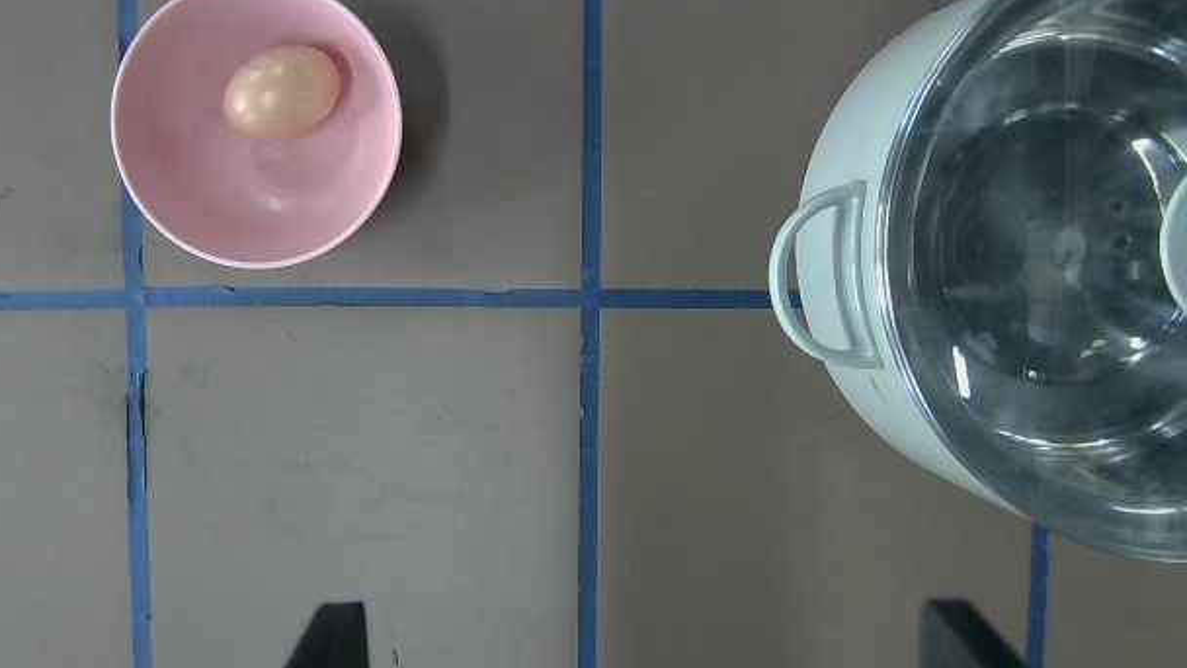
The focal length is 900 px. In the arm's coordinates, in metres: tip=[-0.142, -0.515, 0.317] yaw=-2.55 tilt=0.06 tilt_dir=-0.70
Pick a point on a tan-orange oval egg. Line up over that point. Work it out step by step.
Tan-orange oval egg: at (286, 88)
Spot straight below the gripper: (602, 380)
Offset right in the image: about -0.151 m
Offset up in the image: about 0.148 m
Image right, in the arm's axes = (cos(yaw), sin(yaw)) = (cos(-2.55), sin(-2.55)) = (-0.830, -0.558)
Image up, in the arm's axes = (-sin(yaw), cos(yaw)) = (0.558, -0.830)
Move = offset right * image right + offset up * image up = -0.151 * (-0.830, -0.558) + 0.148 * (0.558, -0.830) = (0.208, -0.039) m
Target = tip + move = (-0.142, -0.515) + (0.208, -0.039) = (0.066, -0.554) m
Length of the move = sqrt(0.208^2 + (-0.039)^2) = 0.212 m
Already lined up (within 0.02 m)? 0.212 >= 0.02, so no
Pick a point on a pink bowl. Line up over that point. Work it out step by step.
Pink bowl: at (235, 198)
Spot straight below the gripper: (602, 380)
Offset right in the image: about -0.185 m
Offset up in the image: about 0.096 m
Image right, in the arm's axes = (cos(yaw), sin(yaw)) = (cos(-2.55), sin(-2.55)) = (-0.830, -0.558)
Image up, in the arm's axes = (-sin(yaw), cos(yaw)) = (0.558, -0.830)
Move = offset right * image right + offset up * image up = -0.185 * (-0.830, -0.558) + 0.096 * (0.558, -0.830) = (0.207, 0.024) m
Target = tip + move = (-0.142, -0.515) + (0.207, 0.024) = (0.065, -0.491) m
Length of the move = sqrt(0.207^2 + 0.024^2) = 0.208 m
Already lined up (within 0.02 m)? 0.208 >= 0.02, so no
